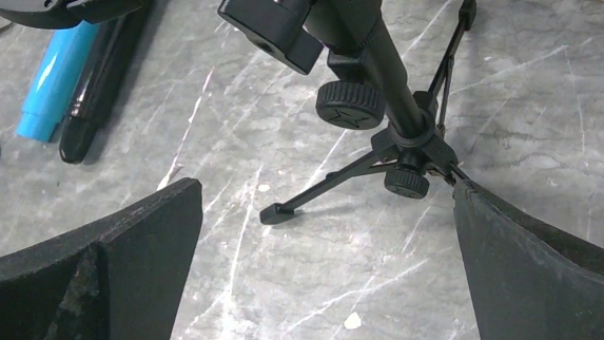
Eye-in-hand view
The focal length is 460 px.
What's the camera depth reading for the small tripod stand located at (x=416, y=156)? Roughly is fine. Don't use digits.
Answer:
Twenty-two centimetres
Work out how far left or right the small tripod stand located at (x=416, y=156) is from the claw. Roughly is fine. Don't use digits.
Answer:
Right four centimetres
